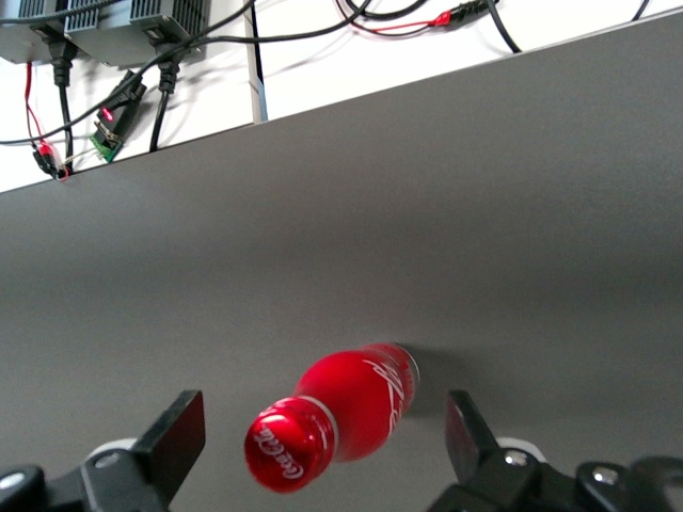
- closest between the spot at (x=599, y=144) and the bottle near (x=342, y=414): bottle near (x=342, y=414)
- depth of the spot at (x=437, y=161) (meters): 0.32
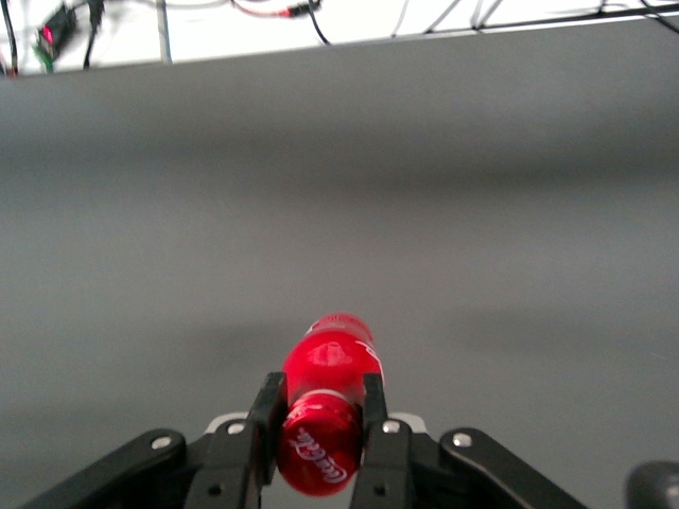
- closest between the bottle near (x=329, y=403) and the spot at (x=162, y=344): bottle near (x=329, y=403)
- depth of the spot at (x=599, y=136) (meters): 0.52
